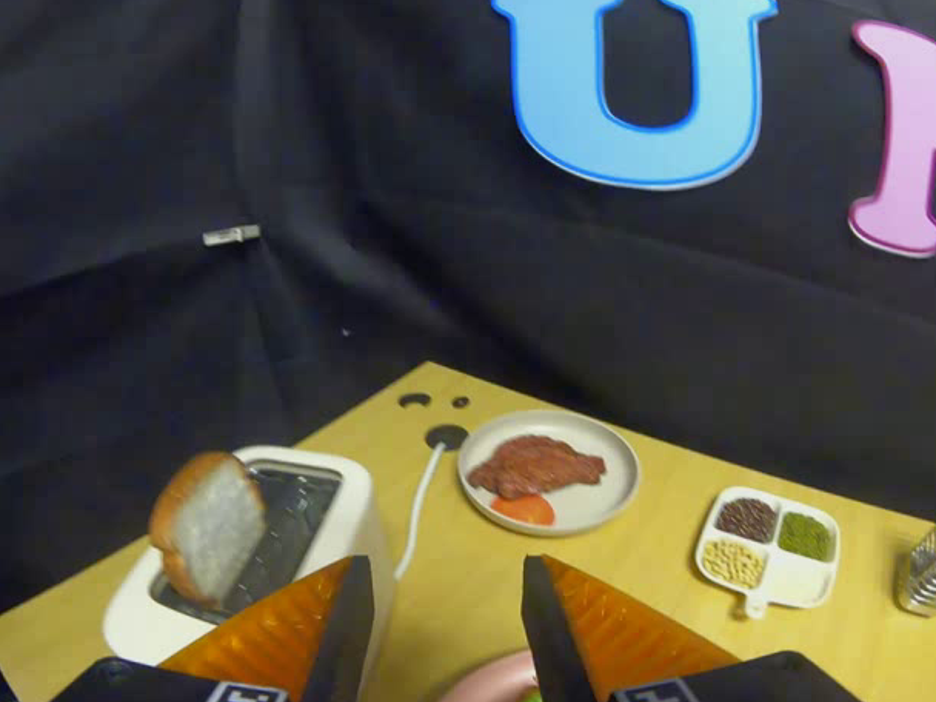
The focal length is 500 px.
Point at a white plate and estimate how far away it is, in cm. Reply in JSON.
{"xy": [588, 505], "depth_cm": 50.6}
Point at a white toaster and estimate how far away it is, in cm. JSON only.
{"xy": [314, 485], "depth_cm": 32.1}
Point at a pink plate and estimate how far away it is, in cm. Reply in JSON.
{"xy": [485, 693], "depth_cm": 28.6}
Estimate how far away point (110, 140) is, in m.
0.586
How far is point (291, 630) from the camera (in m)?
0.102
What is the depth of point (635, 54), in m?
0.436
